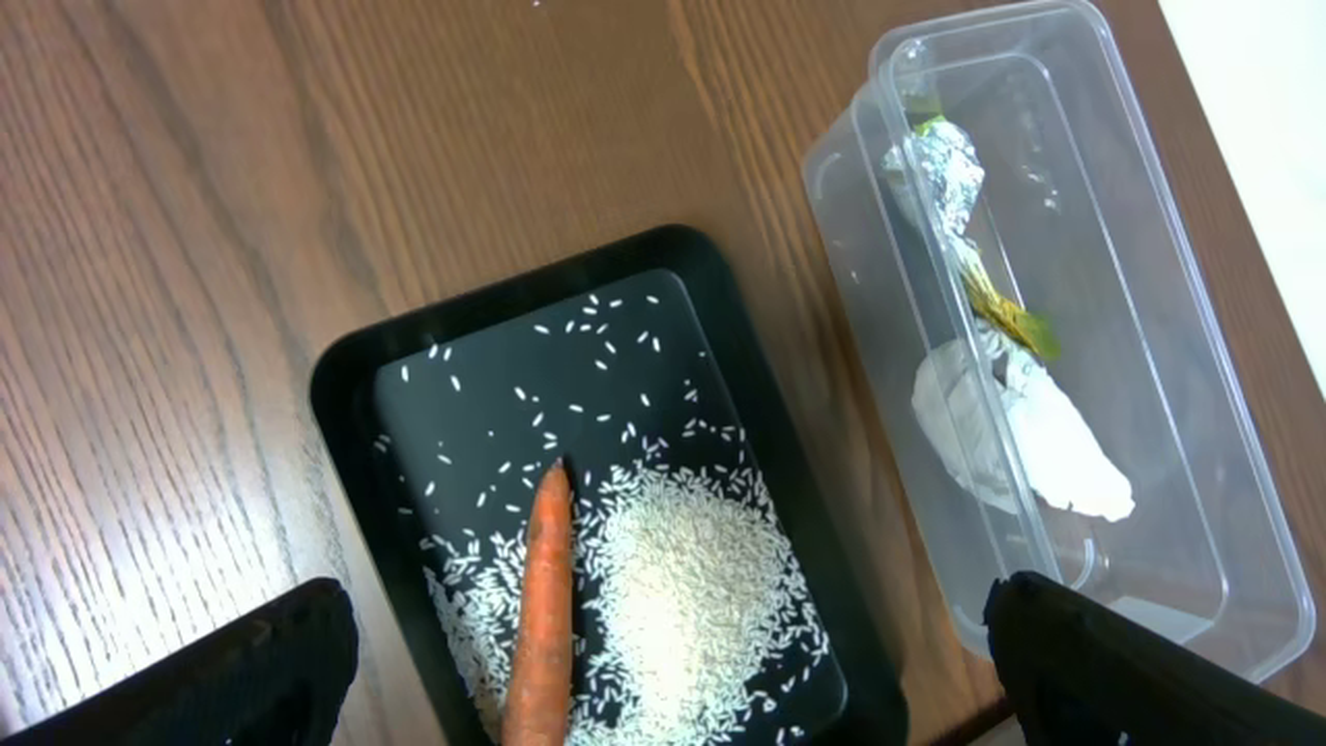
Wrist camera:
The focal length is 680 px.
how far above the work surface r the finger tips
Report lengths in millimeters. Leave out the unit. 233
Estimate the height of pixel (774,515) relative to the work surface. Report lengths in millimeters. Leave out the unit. 0
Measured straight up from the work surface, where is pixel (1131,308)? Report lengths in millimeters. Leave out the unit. 67
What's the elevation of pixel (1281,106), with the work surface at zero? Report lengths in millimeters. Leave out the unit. 42
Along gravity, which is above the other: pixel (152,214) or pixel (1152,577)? pixel (1152,577)
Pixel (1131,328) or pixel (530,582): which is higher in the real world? pixel (1131,328)
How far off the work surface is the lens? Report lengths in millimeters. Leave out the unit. 329
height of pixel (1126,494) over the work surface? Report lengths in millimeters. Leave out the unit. 36
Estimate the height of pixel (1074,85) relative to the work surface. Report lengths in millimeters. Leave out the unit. 79
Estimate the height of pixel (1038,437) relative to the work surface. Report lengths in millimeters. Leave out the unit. 36
